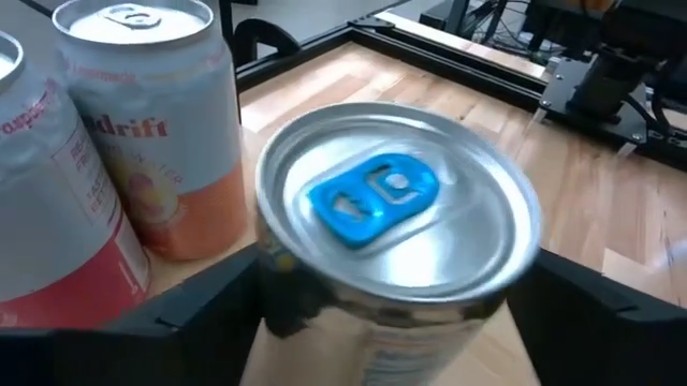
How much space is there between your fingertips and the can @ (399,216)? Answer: ~3.5 cm
